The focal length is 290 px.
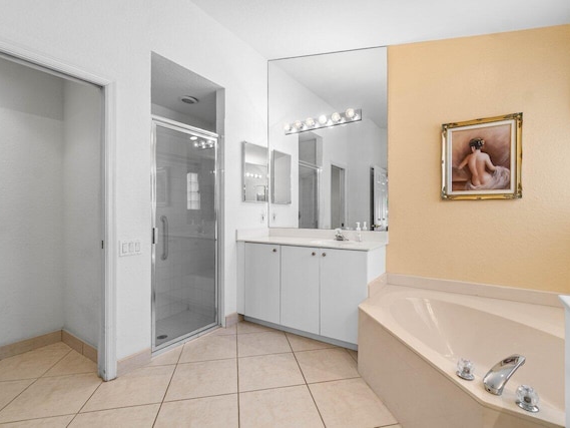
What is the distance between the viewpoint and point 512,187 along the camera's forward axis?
2.28 meters

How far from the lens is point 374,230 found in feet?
9.10

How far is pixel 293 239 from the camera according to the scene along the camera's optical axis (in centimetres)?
302

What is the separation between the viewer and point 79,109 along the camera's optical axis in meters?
2.44

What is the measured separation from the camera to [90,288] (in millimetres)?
2321

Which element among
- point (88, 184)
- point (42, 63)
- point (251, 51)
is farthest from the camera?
point (251, 51)

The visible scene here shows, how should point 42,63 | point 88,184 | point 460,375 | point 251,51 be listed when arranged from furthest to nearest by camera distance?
point 251,51 → point 88,184 → point 42,63 → point 460,375

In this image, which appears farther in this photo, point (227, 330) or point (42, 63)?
point (227, 330)

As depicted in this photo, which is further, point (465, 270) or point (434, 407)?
point (465, 270)

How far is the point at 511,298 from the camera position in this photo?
2283 millimetres

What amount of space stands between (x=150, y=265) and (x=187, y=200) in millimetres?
688

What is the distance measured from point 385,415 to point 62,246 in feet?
9.35

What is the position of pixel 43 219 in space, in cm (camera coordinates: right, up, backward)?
(-204, -4, -250)

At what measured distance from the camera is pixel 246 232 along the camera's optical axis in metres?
2.98

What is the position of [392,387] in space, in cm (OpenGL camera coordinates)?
(61, -99, -161)

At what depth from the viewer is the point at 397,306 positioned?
2.19 meters

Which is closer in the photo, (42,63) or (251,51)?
(42,63)

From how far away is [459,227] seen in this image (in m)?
2.48

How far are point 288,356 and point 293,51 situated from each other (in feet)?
9.53

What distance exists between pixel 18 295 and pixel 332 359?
8.30ft

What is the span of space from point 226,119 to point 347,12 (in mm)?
1384

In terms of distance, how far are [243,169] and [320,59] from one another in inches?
55.0

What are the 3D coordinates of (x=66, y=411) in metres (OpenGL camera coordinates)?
(-1.21, -1.10, -1.63)
